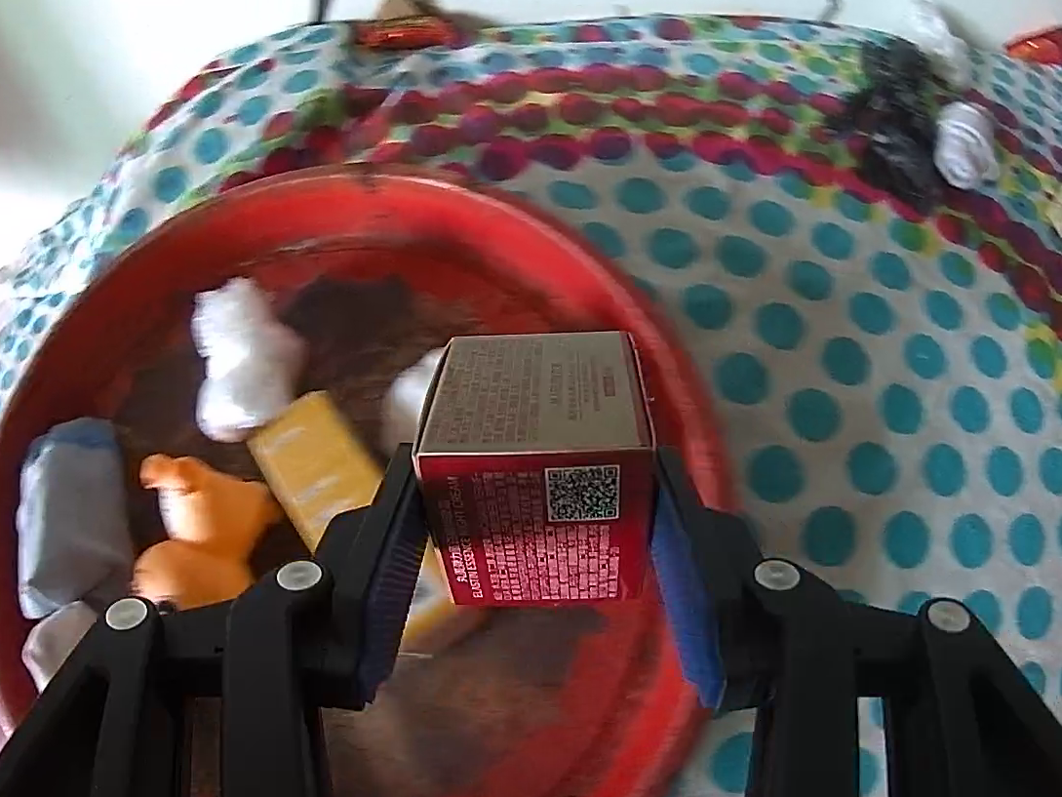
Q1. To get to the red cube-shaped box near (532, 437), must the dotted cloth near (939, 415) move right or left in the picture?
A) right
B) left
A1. B

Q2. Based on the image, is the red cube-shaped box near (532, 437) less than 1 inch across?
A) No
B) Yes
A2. A

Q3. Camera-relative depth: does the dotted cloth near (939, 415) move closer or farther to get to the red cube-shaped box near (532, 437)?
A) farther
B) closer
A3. B

